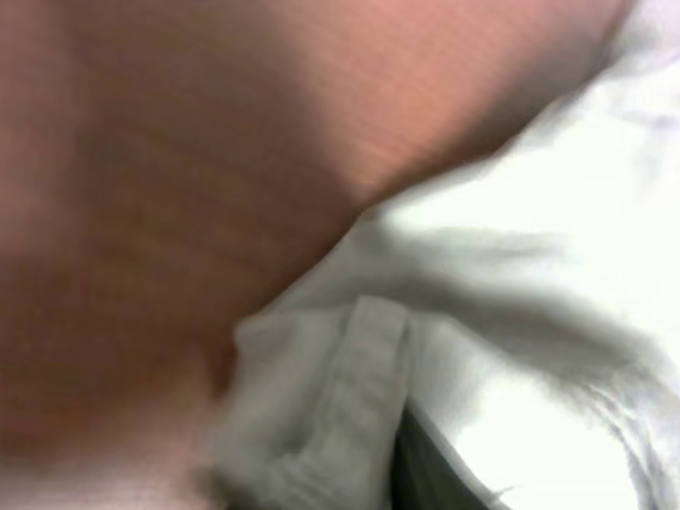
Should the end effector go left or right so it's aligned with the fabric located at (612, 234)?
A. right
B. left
A

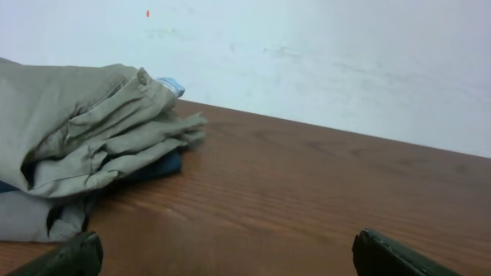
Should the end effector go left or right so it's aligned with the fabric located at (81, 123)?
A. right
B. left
B

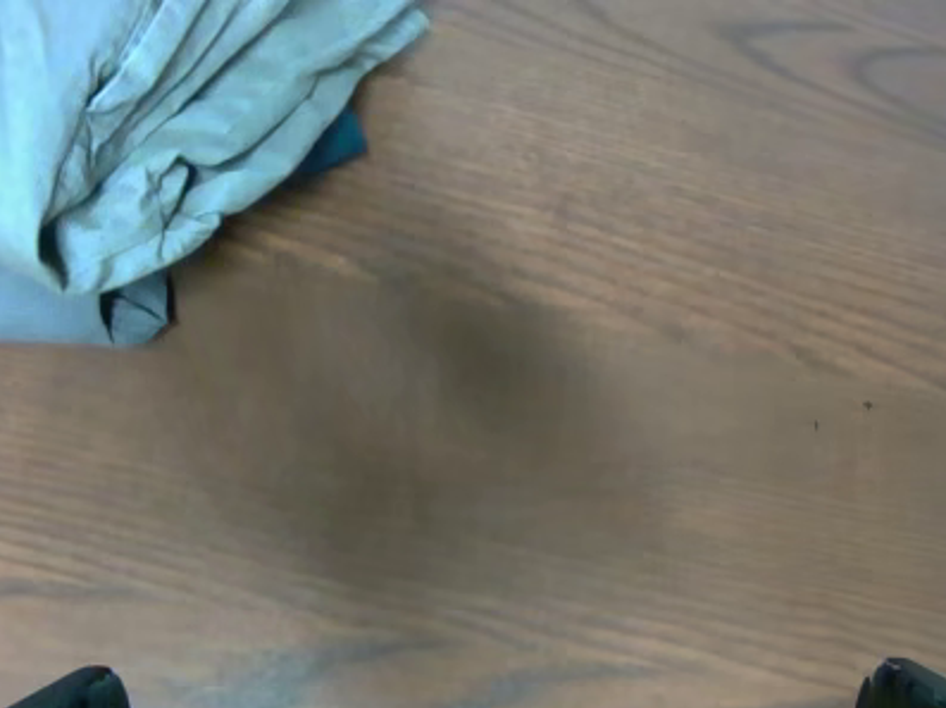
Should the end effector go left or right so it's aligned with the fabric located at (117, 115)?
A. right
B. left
B

